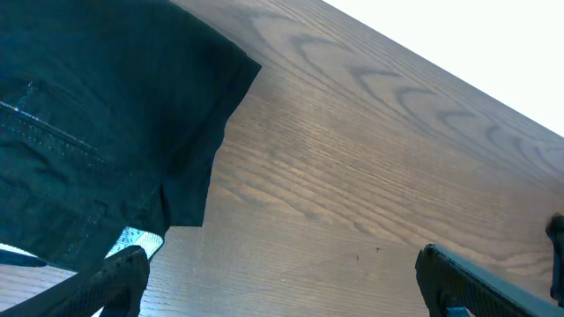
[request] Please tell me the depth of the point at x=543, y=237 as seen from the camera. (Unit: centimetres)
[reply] The depth is 59.5 centimetres.
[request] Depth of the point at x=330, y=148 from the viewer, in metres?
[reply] The point at x=330, y=148 sits about 0.425 metres away.
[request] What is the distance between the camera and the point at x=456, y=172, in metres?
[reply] That's 0.526 metres.
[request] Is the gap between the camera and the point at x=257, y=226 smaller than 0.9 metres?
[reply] Yes
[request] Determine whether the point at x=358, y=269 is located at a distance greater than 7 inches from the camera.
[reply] Yes
